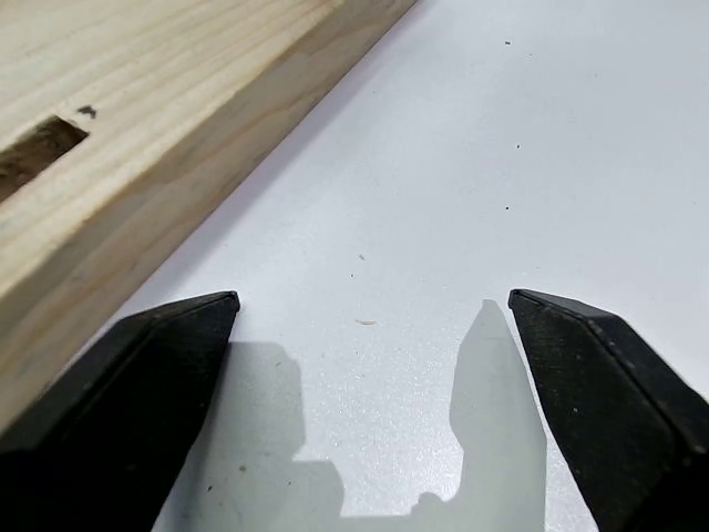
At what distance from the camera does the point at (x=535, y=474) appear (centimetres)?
~9.0 cm
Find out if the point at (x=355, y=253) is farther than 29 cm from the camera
no
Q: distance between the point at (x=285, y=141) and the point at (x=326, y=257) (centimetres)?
~5.7 cm
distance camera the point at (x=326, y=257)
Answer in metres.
~0.116 m
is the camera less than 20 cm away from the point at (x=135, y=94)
yes
